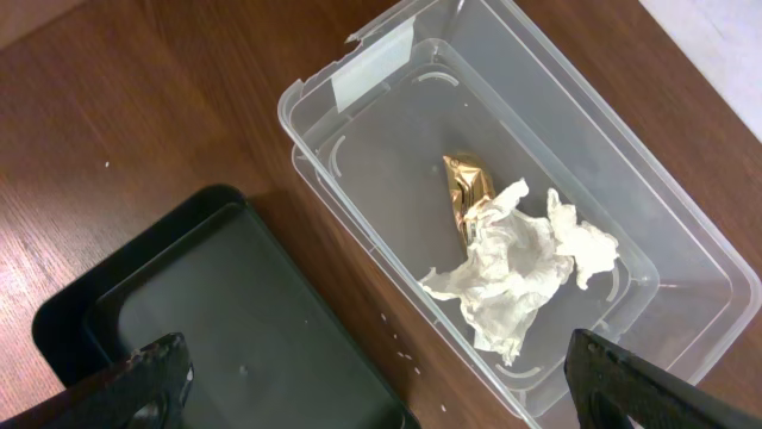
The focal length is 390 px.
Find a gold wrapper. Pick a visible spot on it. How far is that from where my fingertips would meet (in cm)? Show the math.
Where the fingertips would meet: pixel (378, 352), depth ~ 9.5 cm
Gold wrapper: pixel (469, 179), depth ~ 33.3 cm
Ahead = object depth - fingertip depth = 33.3 - 9.5 = 23.8 cm
Right of the fingertips ~ 7.6 cm
Down from the fingertips ~ -6.5 cm
Total distance = sqrt(ahead**2 + right**2 + down**2) = sqrt(23.8**2 + 7.6**2 + (-6.5)**2) = 25.8 cm
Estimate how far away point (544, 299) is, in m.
0.316
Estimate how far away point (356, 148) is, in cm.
36.2
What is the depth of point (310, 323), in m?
0.336
